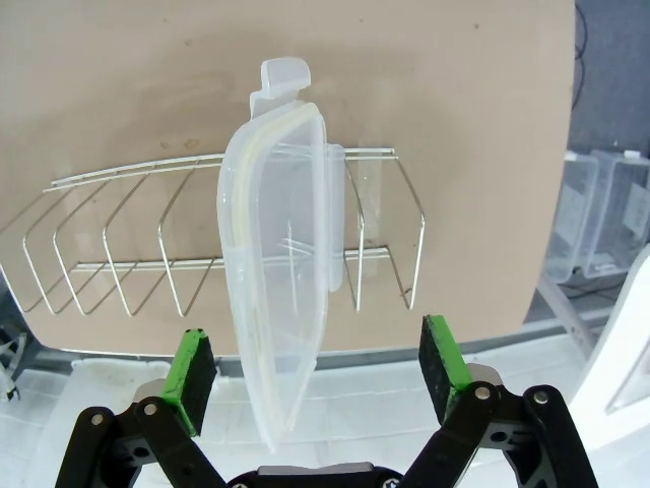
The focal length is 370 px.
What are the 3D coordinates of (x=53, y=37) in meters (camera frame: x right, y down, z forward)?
(-0.219, -0.172, 0.201)

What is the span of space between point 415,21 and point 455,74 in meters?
0.049

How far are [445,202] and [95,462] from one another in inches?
11.29

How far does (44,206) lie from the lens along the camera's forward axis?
27.6 cm

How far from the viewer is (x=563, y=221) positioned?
1257mm

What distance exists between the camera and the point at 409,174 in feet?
0.913

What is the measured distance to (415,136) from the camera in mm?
263

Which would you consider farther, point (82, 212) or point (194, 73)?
point (82, 212)

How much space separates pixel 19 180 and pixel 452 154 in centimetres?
38.9

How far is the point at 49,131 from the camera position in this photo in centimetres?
24.1

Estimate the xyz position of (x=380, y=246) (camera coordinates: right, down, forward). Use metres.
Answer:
(0.046, -0.004, 0.310)

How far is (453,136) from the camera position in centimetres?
26.3

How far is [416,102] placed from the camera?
25.0 centimetres

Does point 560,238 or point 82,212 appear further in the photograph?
point 560,238

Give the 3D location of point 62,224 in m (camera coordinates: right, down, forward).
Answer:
(-0.245, -0.025, 0.284)

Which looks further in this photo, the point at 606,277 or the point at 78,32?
the point at 606,277

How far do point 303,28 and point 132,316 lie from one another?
0.307m

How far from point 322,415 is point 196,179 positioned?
1.294 metres

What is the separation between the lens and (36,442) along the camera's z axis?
1152 millimetres

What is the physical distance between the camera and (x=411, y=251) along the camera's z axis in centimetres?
31.4

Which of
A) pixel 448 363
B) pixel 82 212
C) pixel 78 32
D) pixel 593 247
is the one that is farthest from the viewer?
pixel 593 247

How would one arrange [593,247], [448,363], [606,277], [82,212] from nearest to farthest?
[448,363] < [82,212] < [593,247] < [606,277]

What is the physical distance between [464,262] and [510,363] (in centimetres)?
144.3
